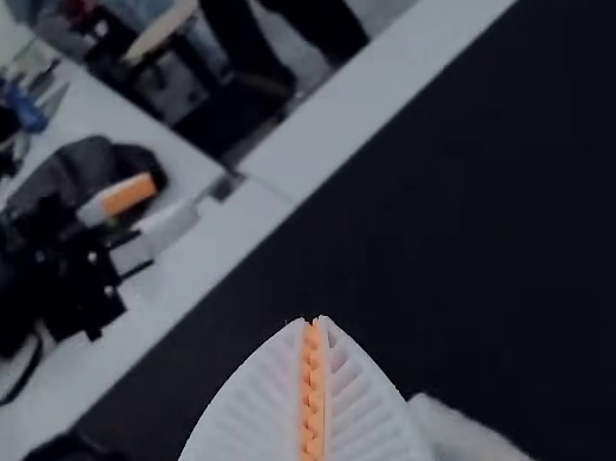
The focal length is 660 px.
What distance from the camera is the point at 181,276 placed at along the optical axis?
726mm

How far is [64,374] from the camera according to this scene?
0.731 metres

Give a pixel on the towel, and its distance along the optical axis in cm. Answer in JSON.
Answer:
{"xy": [482, 453], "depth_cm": 33.9}

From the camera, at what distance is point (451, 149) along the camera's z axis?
595 mm

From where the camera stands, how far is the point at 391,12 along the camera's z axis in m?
2.879

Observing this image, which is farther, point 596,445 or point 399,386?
point 399,386

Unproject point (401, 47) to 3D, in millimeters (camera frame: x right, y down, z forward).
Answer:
(123, -238, 817)

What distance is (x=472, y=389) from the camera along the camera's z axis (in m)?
0.409

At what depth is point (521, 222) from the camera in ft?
1.586

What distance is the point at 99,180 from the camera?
90.9 cm

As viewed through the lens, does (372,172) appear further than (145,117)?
No

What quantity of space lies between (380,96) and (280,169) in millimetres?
149

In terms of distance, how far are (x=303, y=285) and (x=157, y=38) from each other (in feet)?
7.731

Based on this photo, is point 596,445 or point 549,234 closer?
point 596,445

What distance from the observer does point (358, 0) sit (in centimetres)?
318.9

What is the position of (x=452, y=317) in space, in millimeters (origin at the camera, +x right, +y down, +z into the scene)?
(105, 63, 462)

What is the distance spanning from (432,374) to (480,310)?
0.190 feet

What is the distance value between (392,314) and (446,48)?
39.4 cm
